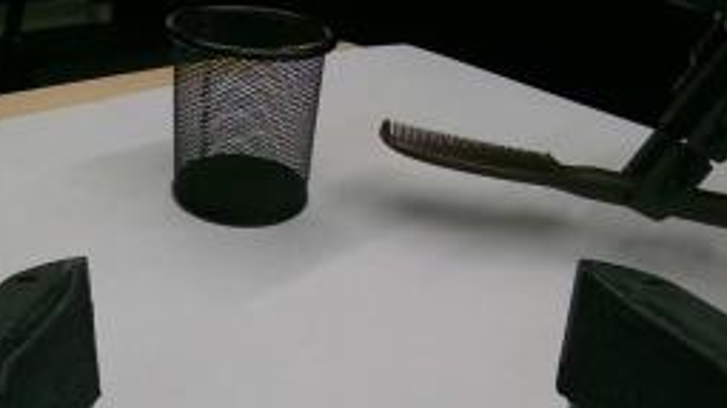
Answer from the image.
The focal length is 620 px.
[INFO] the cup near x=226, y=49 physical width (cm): 7
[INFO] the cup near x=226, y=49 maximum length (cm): 13
